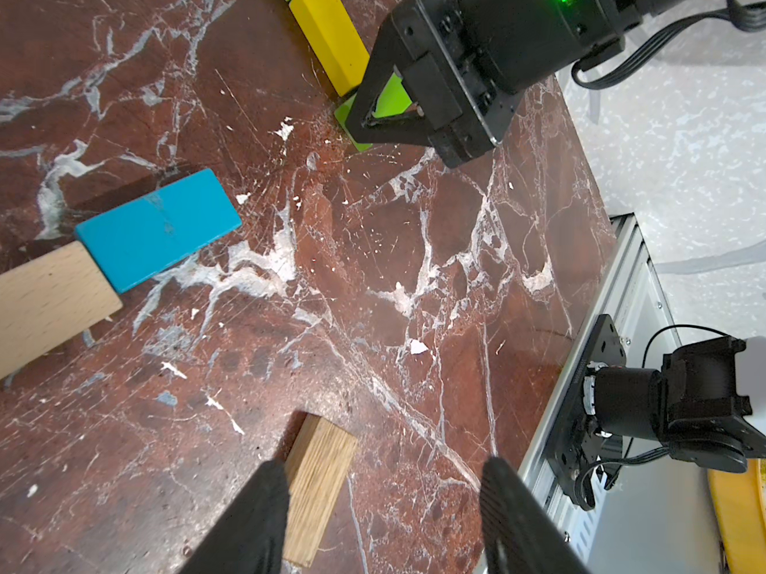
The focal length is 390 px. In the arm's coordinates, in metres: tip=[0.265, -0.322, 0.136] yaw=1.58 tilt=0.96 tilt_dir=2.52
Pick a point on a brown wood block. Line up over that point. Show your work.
Brown wood block: pixel (318, 491)
Where the gripper would land: (218, 423)
Error right in the image ≈ 0.049 m
Error up in the image ≈ -0.032 m
Image right, in the arm's axes = (cos(yaw), sin(yaw)) = (cos(1.58), sin(1.58)) = (-0.009, 1.000)
Image up, in the arm's axes = (-sin(yaw), cos(yaw)) = (-1.000, -0.009)
Move = error right × image right + error up × image up = 0.049 × (-0.009, 1.000) + (-0.032) × (-1.000, -0.009) = (0.032, 0.049) m
Goal = tip + move = (0.265, -0.322) + (0.032, 0.049) = (0.297, -0.273) m
Length of the move = √(0.032² + 0.049²) = 0.059 m
Lined up already (within 0.02 m)? 0.059 ≥ 0.02, so no
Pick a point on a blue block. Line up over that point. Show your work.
Blue block: pixel (158, 226)
Where the gripper would land: (218, 423)
Error right in the image ≈ -0.039 m
Error up in the image ≈ 0.079 m
Image right, in the arm's axes = (cos(yaw), sin(yaw)) = (cos(1.58), sin(1.58)) = (-0.009, 1.000)
Image up, in the arm's axes = (-sin(yaw), cos(yaw)) = (-1.000, -0.009)
Move = error right × image right + error up × image up = -0.039 × (-0.009, 1.000) + 0.079 × (-1.000, -0.009) = (-0.079, -0.040) m
Goal = tip + move = (0.265, -0.322) + (-0.079, -0.040) = (0.186, -0.362) m
Length of the move = √((-0.079)² + (-0.040)²) = 0.089 m
Lined up already (within 0.02 m)? 0.089 ≥ 0.02, so no
